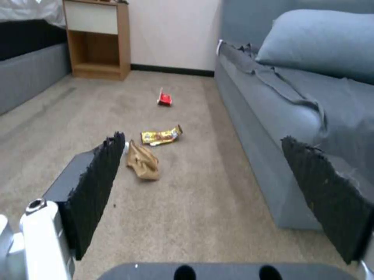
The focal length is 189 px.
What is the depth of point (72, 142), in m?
0.853
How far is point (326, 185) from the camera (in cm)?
8.7
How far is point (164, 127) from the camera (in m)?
1.036
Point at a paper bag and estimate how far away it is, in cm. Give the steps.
Pixel: (143, 161)
Edges: (128, 148), (158, 178)
Apparent span = √((158 − 128)² + (178 − 148)²) = 42 px
Real span ≈ 16.5 cm
Depth = focal length × real span / apparent span = 189 × 16.5 / 42 = 74.2 cm
